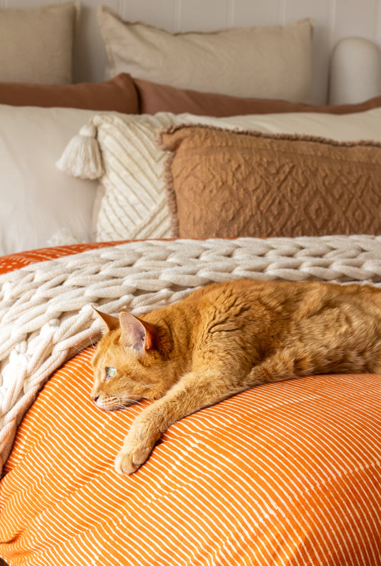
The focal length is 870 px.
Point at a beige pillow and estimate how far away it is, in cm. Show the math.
Location: (214, 57)
Endpoints: (105, 44), (309, 67)
Size in pixels = sqrt((309 - 105)**2 + (67 - 44)**2) = 205 px
Real size ~ 53.1 cm
Distance from the camera = focal length * real size / size in pixels = 870 * 53.1 / 205 = 225.4 cm
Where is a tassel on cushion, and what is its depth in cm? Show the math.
Location: (83, 155)
Endpoints: (78, 176), (90, 121)
Size in pixels = sqrt((90 - 78)**2 + (176 - 121)**2) = 56 px
Real size ~ 10.9 cm
Distance from the camera = focal length * real size / size in pixels = 870 * 10.9 / 56 = 169.3 cm
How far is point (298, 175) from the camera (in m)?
1.514
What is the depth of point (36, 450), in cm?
98.9
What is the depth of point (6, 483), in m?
1.026
